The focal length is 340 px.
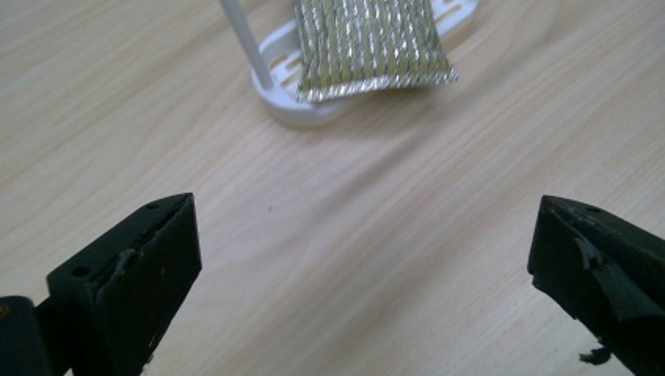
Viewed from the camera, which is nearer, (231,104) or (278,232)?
(278,232)

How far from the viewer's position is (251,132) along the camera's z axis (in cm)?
22.6

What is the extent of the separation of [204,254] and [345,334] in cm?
9.4

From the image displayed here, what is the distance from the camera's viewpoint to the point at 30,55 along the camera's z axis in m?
0.269

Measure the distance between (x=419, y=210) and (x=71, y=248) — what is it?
0.216 m

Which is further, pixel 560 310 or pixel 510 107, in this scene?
pixel 510 107

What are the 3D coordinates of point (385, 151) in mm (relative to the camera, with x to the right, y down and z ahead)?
(34, -23, 212)

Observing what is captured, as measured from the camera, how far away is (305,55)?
0.690 ft

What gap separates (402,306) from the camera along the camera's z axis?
18.3 cm

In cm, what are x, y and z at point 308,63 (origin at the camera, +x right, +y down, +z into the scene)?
(-1.4, -7.6, 20.6)

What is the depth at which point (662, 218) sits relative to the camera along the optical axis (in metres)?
0.181

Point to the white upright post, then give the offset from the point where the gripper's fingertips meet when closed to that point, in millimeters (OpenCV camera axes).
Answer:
(243, 38), offset (-53, -79, 52)

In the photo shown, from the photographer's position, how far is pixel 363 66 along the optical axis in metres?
0.199

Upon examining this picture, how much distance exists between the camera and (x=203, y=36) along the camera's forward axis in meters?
0.257

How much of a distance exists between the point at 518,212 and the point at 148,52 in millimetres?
281

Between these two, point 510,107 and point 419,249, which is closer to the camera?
point 419,249

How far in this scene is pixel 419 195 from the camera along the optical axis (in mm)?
201

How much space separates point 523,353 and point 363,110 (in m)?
0.163
